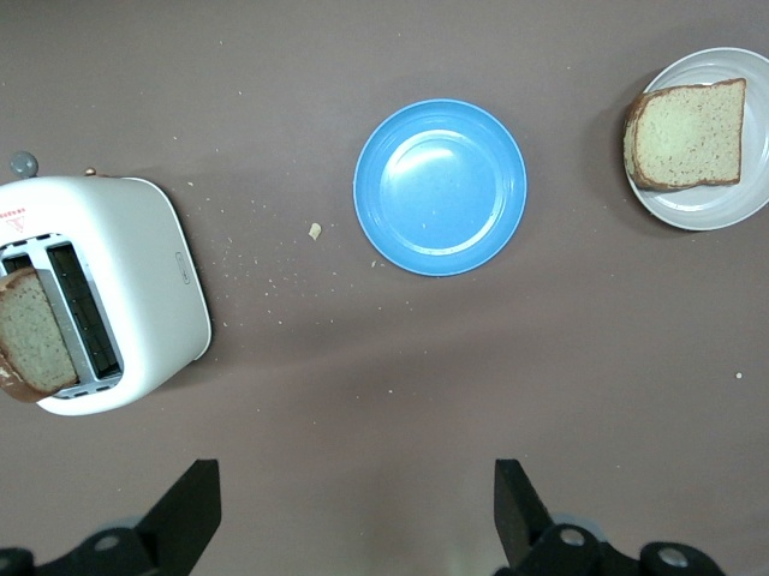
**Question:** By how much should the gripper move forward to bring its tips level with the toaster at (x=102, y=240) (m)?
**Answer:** 0.256 m

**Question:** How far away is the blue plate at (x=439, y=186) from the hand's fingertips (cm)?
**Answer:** 43.3 cm

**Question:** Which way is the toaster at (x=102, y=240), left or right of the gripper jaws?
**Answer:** Left

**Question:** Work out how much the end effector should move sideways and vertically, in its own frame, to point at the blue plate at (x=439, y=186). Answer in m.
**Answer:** 0.069 m to the right, 0.153 m up

